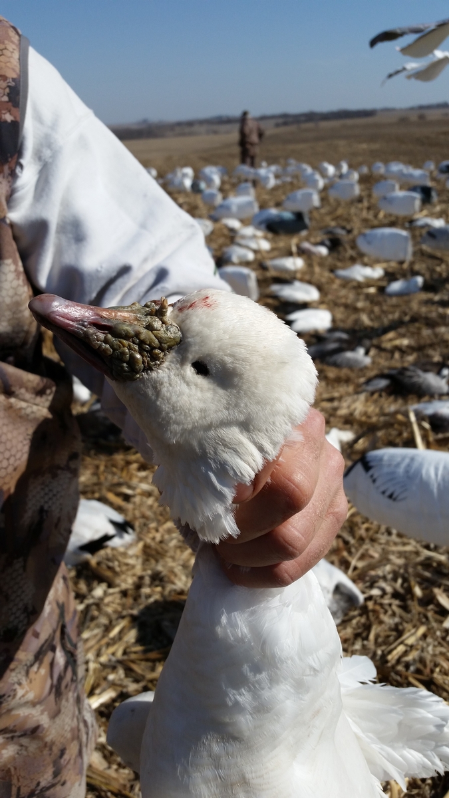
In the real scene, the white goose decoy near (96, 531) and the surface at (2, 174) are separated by forty-three inches, point to point.
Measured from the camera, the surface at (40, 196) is forty-four inches away.
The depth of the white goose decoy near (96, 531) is seventy-eight inches.
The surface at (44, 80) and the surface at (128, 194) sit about seven inches from each other.
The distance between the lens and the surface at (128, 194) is forty-seven inches.
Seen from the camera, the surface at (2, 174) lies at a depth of forty-two inches.
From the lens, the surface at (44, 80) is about forty-four inches away.
